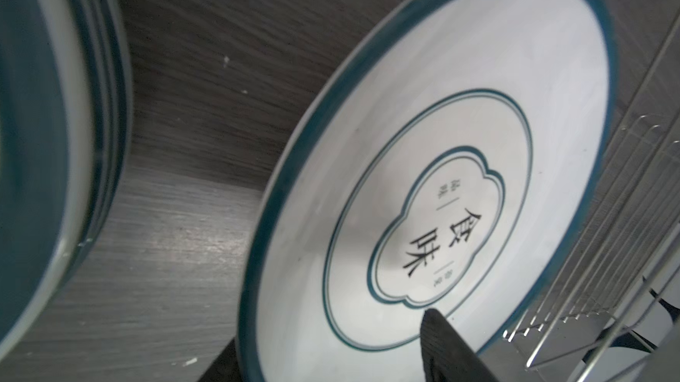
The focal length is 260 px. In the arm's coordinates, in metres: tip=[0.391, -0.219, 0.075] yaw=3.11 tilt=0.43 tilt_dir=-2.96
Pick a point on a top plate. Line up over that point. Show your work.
Top plate: at (431, 187)
Where the gripper would land: (340, 323)
Offset right in the image: about 0.041 m
Offset up in the image: about 0.042 m
Image right, in the arm's axes = (cos(yaw), sin(yaw)) = (cos(3.11), sin(3.11)) = (-1.000, 0.032)
Image up, in the arm's axes = (-sin(yaw), cos(yaw)) = (-0.032, -1.000)
Move = offset right * image right + offset up * image up = 0.041 * (-1.000, 0.032) + 0.042 * (-0.032, -1.000) = (-0.042, -0.041) m
New position = tip + move = (0.391, -0.219) + (-0.042, -0.041) = (0.349, -0.260) m
Length of the move = sqrt((-0.042)^2 + (-0.041)^2) = 0.059 m
Lined up before moving (within 0.02 m)? 0.059 >= 0.02, so no
